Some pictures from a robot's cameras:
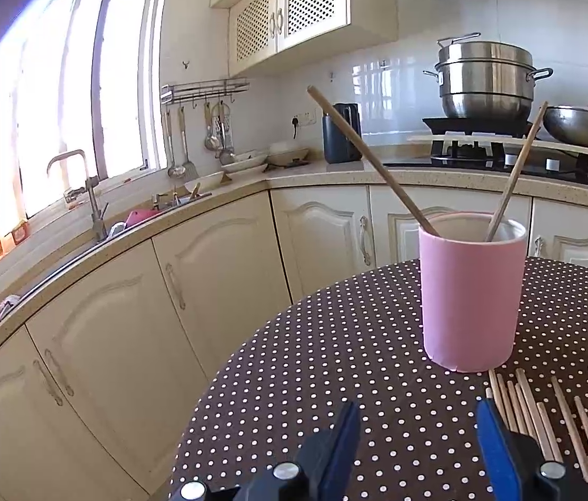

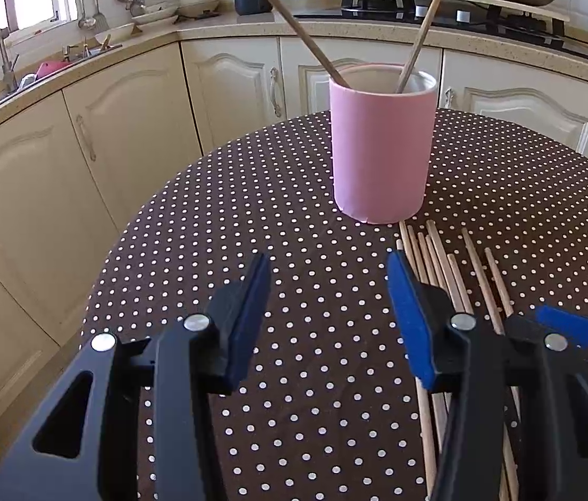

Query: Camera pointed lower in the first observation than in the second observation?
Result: no
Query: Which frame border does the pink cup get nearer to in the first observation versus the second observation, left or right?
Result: right
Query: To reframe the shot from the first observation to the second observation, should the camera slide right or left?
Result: right
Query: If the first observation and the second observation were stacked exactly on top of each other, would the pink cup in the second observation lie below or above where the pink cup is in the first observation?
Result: above
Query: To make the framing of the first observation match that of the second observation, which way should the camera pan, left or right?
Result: right
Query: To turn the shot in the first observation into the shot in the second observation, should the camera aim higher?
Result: no
